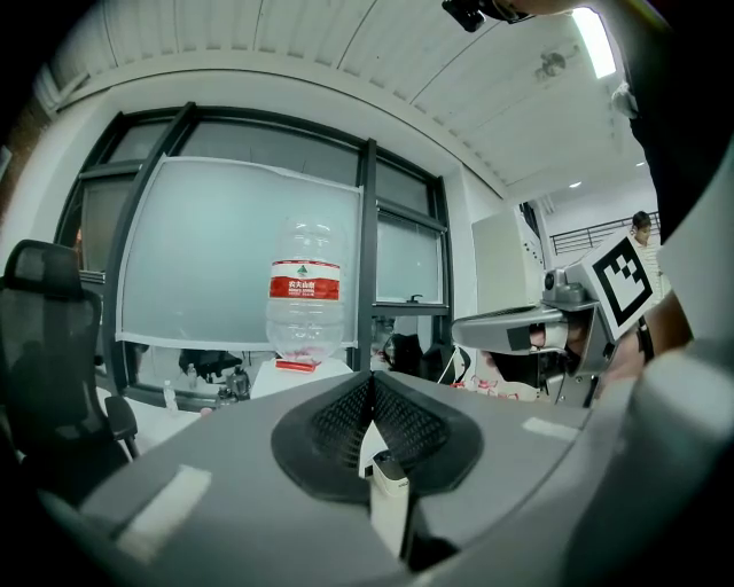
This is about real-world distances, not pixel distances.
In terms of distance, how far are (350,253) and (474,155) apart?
1998mm

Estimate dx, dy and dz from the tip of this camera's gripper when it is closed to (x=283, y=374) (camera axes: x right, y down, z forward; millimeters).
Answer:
(-230, 165, 293)

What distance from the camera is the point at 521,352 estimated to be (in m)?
0.111

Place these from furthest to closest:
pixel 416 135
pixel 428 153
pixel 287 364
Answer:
pixel 428 153 > pixel 416 135 > pixel 287 364

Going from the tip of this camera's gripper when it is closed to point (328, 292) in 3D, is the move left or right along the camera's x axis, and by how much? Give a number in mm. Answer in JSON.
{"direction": "left", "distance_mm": 112}

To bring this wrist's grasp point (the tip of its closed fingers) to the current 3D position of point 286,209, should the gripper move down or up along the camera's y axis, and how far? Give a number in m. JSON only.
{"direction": "up", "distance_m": 0.592}

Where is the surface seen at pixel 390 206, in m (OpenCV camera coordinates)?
(0.173, -0.668, 1.283)

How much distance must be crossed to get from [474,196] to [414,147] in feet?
2.612

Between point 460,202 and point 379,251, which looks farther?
point 460,202

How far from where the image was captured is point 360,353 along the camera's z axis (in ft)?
3.592

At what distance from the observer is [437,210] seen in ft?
5.719

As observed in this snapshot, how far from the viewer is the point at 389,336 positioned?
1.384m

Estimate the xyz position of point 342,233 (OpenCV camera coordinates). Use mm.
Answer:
(-82, -181, 519)

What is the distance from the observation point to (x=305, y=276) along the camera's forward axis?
0.417m

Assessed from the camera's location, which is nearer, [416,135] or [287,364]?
[287,364]

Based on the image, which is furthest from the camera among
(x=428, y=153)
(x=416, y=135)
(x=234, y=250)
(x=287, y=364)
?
(x=428, y=153)

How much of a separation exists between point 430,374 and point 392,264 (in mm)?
908

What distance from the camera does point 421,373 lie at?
1228 millimetres

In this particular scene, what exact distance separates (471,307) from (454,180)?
1357 millimetres

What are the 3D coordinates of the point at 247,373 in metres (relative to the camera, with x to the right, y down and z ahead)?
(-0.735, 0.497, 0.868)

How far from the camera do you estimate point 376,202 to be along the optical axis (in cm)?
123.8

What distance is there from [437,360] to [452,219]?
136.8cm

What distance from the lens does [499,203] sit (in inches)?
76.14

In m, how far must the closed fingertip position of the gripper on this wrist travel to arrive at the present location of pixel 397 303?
1.197

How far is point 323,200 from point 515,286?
1.535 m

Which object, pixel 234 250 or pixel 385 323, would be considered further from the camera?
pixel 385 323

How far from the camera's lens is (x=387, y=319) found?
1371mm
